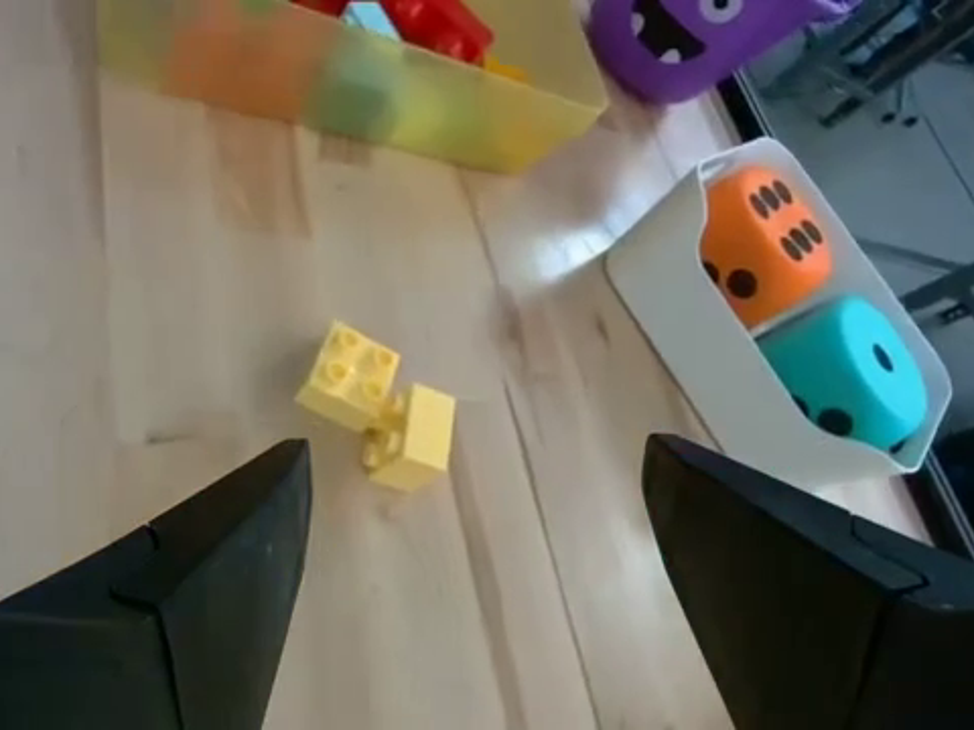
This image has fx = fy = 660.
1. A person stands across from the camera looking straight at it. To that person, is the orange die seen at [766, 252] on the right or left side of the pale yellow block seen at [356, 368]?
left
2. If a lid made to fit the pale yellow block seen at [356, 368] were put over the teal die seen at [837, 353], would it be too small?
yes
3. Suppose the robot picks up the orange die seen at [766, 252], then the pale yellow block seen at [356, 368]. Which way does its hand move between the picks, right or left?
left
